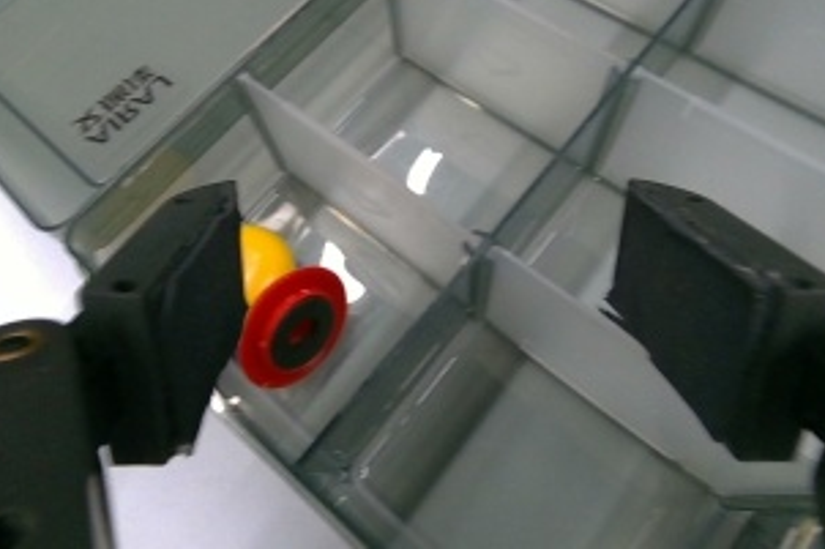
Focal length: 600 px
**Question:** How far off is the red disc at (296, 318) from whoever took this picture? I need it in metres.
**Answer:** 0.122 metres.

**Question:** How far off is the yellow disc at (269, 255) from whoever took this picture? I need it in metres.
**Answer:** 0.135 metres.

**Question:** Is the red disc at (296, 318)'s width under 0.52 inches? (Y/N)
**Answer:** N.

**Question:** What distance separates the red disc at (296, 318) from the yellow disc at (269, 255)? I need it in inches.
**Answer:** 0.8 inches.

